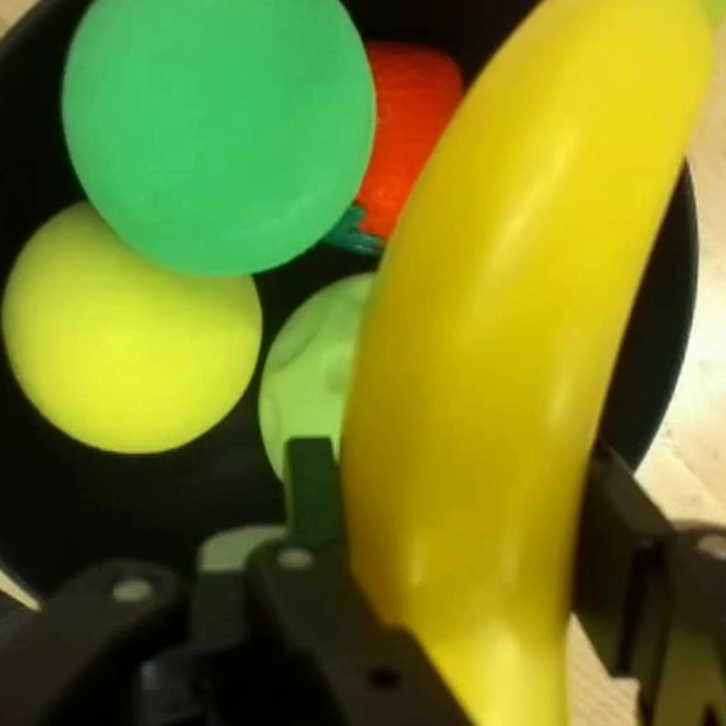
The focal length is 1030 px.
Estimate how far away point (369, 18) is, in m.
0.227
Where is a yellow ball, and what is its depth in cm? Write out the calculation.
Pixel: (130, 337)
Edge pixels: (6, 287), (241, 394)
Span in pixels = √((241 − 6)² + (394 − 287)²) = 258 px
Physical span ≈ 5.7 cm
Depth = focal length × physical span / span in pixels = 1030 × 5.7 / 258 = 22.8 cm
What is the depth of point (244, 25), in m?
0.179
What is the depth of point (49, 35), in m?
0.190
